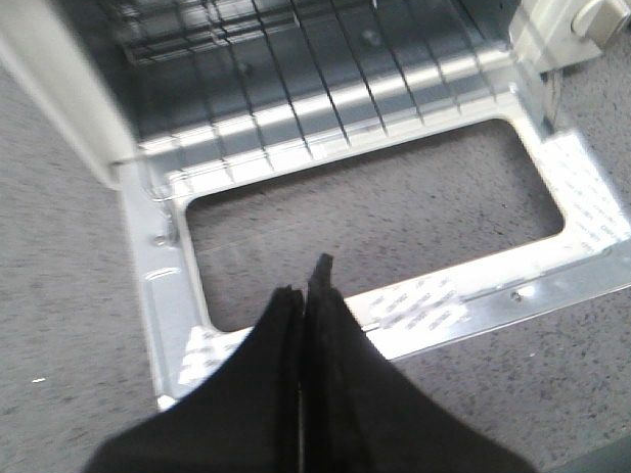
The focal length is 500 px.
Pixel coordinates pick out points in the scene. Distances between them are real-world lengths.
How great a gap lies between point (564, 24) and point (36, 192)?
36.6 centimetres

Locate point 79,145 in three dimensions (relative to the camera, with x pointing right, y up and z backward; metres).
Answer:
(-0.127, 0.049, -0.269)

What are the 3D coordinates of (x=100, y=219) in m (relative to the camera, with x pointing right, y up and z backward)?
(-0.146, 0.012, -0.342)

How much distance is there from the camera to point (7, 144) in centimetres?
36.7

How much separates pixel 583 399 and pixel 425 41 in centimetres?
24.9

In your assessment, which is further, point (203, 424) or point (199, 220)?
point (199, 220)

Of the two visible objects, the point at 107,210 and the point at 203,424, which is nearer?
the point at 203,424

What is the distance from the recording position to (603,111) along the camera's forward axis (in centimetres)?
37.6

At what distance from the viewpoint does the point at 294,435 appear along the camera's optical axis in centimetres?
7.9

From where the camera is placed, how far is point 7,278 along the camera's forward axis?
0.33 m

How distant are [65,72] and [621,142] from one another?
14.29 inches

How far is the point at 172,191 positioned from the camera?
305mm

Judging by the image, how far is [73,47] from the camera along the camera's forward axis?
0.22 m

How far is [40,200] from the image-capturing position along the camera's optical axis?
0.35m

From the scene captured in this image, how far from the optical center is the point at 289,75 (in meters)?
0.34

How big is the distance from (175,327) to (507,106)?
25.1 cm

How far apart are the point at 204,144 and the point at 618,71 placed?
0.33 metres

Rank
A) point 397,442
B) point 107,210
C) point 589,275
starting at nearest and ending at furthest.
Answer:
point 397,442, point 589,275, point 107,210

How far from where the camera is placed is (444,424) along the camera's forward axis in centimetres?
6.8

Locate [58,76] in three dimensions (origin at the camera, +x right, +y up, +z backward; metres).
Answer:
(-0.118, 0.074, -0.228)

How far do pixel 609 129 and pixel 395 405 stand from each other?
1.231 feet

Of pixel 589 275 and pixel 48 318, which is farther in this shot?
pixel 48 318

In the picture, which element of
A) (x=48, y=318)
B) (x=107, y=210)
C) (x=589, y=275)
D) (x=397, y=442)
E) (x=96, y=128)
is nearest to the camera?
(x=397, y=442)
